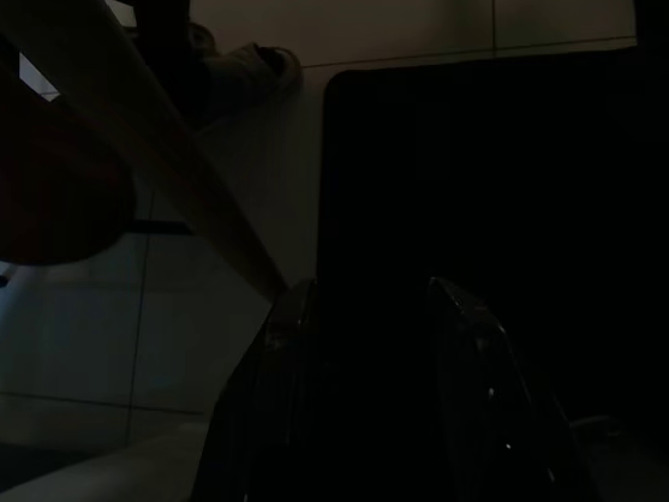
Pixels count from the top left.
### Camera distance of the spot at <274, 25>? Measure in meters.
0.855

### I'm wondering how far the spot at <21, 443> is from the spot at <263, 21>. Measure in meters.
0.881

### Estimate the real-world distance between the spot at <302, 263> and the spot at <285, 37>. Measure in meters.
0.404

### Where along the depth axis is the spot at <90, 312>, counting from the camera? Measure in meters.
0.886

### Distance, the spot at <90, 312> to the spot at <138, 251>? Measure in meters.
0.145

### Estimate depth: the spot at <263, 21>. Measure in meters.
0.862

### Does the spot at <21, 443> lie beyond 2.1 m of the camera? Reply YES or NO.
NO

